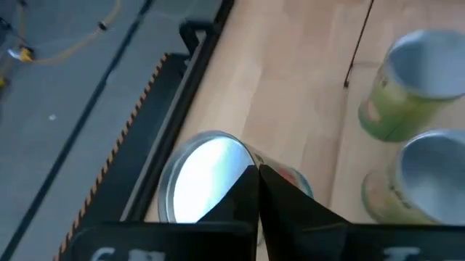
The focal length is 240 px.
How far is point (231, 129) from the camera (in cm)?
36.8
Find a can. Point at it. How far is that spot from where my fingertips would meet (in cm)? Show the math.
Where the fingertips would meet: at (256, 173), depth ≈ 11.0 cm
Can: at (418, 83), depth ≈ 18.4 cm
Forward = object depth - fingertip depth = 18.4 - 11.0 = 7.4 cm
Right of the fingertips ≈ 13.6 cm
Down from the fingertips ≈ -5.8 cm
Distance = √(forward² + right² + down²) = √(7.4² + 13.6² + (-5.8)²) = 16.5 cm
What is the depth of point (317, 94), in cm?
35.6
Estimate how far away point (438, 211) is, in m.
0.150
